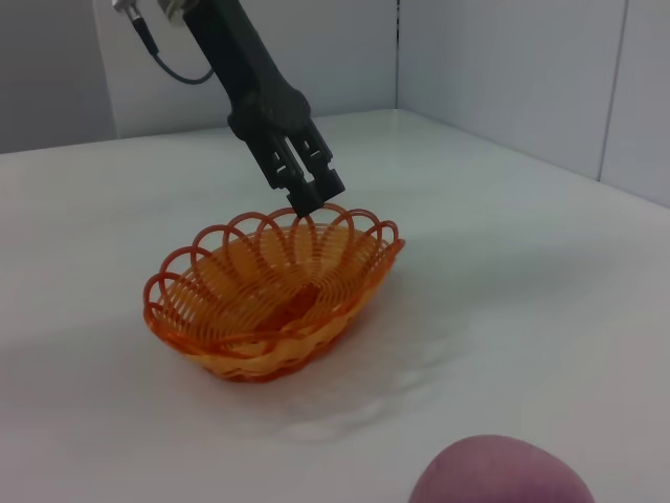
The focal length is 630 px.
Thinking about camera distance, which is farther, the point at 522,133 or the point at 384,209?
the point at 522,133

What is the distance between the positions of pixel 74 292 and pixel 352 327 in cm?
19.5

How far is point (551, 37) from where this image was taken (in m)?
0.640

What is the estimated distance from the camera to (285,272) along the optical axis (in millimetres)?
429

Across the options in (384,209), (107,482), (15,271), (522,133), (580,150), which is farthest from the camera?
(522,133)

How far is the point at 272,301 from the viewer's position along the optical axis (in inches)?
16.22

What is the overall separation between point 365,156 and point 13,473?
1.685 feet

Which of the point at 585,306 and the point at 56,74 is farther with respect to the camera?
the point at 56,74

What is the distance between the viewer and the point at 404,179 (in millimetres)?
643

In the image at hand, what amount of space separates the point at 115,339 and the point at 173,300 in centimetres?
4.1

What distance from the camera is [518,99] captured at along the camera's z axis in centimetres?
70.3

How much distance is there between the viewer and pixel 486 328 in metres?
0.384

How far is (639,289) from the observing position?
16.72 inches

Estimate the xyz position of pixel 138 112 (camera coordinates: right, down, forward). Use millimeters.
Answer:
(-260, -180, 818)

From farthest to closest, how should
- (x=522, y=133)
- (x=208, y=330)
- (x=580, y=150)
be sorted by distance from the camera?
(x=522, y=133), (x=580, y=150), (x=208, y=330)

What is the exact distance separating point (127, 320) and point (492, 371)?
22.5 centimetres

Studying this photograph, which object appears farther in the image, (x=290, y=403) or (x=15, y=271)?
(x=15, y=271)

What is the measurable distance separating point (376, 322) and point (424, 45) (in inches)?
22.49

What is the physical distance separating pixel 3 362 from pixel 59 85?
52.5 centimetres

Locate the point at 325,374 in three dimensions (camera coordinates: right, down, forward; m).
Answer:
(-0.009, 0.066, 0.345)

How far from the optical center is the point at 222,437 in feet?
0.990

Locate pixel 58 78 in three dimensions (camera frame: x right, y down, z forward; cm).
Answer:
(-34.6, -21.4, 78.2)

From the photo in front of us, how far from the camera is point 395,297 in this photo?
422 millimetres
